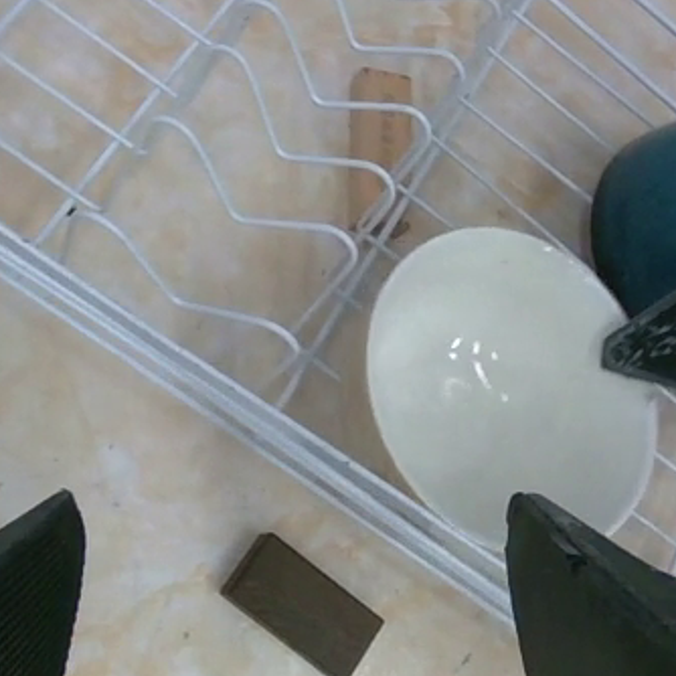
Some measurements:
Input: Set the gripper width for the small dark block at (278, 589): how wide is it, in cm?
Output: I'd estimate 3.0 cm.
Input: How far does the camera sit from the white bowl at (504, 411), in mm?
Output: Somewhere near 331 mm.
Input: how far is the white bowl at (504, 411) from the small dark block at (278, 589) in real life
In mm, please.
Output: approx 110 mm
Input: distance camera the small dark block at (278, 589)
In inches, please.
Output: Estimated at 13.3 in.
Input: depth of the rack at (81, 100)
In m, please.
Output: Looks like 0.366 m.
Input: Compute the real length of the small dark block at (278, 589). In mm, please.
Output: It's 61 mm long.
